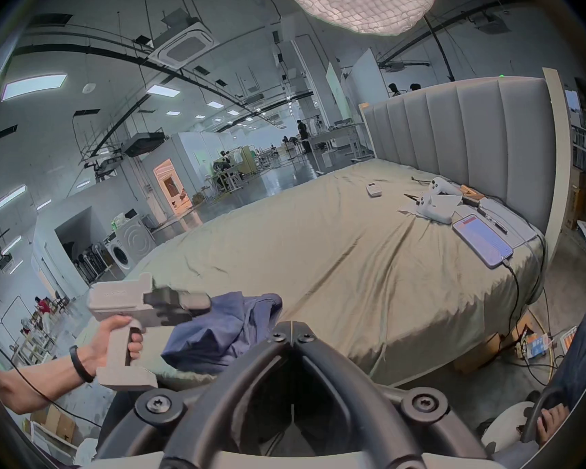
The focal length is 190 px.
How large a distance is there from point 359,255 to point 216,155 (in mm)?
8443

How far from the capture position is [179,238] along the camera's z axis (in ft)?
4.173

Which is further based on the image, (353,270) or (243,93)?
(243,93)

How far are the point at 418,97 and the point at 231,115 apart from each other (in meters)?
8.338

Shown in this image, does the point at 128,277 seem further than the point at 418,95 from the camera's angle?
Yes

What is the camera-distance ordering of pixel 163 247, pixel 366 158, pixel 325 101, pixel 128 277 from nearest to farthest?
pixel 128 277
pixel 163 247
pixel 366 158
pixel 325 101

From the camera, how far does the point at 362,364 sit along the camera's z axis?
23.7 cm

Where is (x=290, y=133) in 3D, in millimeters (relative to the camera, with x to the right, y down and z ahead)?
(-78, -4092, 7175)

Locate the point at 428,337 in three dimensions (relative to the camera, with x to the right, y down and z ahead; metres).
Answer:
(0.210, 0.157, 0.223)

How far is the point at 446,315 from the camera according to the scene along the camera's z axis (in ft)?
0.727

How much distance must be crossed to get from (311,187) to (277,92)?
796.4cm

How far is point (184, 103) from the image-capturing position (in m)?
5.963

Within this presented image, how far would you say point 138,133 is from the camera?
4.780 metres

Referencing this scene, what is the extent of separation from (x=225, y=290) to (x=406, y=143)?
0.954m

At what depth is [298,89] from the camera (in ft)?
20.975

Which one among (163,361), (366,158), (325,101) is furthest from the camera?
(325,101)

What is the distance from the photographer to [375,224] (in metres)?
0.514

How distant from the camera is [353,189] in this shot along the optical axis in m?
0.810

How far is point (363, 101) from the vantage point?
292.7cm

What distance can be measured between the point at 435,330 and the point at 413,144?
2.579 feet

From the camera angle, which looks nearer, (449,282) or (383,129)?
(449,282)

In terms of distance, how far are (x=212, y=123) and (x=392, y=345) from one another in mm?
9014

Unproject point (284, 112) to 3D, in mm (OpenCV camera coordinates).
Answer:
(-322, -4944, 6848)
